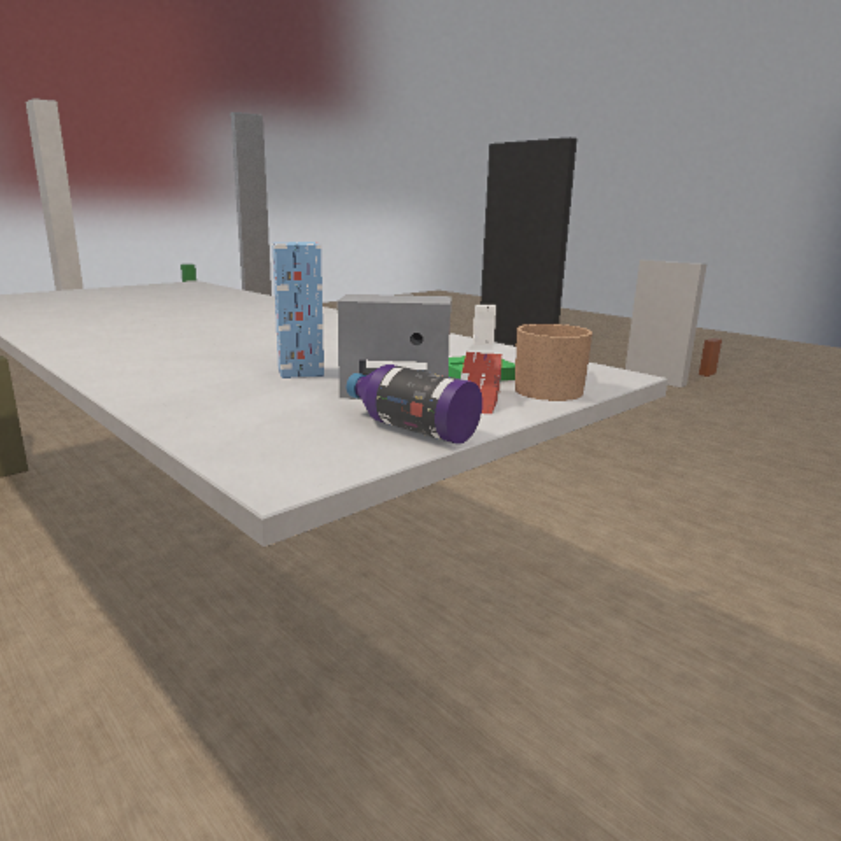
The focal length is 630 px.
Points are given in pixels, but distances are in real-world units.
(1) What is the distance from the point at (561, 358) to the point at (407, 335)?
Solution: 20.5 centimeters
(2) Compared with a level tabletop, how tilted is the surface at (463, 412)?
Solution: 90°
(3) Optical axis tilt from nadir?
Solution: 71°
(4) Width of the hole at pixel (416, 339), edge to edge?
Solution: 1.7 centimeters
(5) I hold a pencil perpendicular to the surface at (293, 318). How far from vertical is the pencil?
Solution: 90°
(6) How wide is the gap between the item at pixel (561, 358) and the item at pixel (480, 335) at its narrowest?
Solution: 26.1 centimeters
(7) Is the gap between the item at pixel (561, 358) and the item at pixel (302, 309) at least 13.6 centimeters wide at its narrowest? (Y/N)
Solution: Y
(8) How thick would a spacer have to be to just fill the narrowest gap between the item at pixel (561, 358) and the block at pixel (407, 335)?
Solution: 9.3 centimeters
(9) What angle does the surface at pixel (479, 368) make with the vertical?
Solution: 54°
